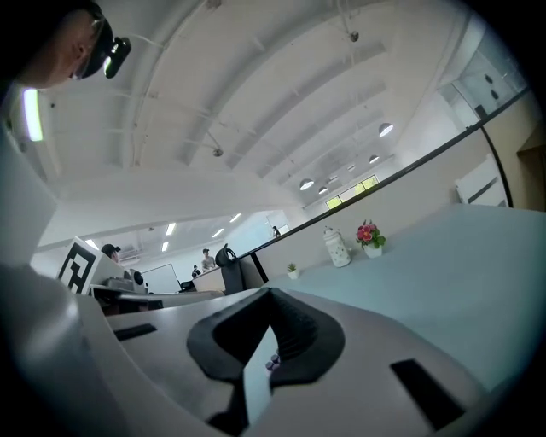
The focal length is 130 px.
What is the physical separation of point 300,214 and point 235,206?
3.210m

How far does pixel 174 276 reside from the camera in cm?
306.6

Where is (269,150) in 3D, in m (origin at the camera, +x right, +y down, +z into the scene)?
(-0.085, -2.288, 3.722)

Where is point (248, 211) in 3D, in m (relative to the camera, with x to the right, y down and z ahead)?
(-0.706, -0.375, 3.872)

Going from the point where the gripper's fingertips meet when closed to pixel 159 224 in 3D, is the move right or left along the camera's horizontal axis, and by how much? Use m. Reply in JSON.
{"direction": "left", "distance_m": 2.109}

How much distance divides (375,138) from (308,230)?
629.4 cm

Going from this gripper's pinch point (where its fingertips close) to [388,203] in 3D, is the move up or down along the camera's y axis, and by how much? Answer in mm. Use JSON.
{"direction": "up", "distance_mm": 149}

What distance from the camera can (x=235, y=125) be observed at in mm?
2451

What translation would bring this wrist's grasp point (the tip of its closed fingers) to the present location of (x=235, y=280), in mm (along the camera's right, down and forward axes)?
(-280, 389, 831)

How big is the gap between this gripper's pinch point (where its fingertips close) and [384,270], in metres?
0.435

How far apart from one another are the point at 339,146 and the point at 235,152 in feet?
13.904

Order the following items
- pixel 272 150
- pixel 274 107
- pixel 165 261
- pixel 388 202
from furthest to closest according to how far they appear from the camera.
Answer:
pixel 165 261 → pixel 272 150 → pixel 274 107 → pixel 388 202

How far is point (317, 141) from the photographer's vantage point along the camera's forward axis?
155.63 inches

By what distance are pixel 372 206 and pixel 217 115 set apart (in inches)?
107.73

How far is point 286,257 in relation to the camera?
84.5cm

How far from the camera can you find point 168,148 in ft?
6.557

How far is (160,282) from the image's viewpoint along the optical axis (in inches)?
107.03

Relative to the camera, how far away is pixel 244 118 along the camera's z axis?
2.404 meters

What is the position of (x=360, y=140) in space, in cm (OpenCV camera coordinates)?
(363.8, -342.1, 414.0)

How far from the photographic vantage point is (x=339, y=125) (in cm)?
343.6

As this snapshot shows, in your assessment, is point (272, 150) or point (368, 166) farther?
point (368, 166)

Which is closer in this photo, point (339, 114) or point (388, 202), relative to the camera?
point (388, 202)

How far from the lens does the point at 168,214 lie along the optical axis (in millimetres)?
2072

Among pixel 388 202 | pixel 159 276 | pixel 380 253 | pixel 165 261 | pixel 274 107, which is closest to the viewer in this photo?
pixel 380 253

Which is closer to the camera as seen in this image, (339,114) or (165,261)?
(339,114)

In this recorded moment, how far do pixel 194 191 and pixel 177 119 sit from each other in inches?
60.00

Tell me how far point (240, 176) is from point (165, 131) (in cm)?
245.4
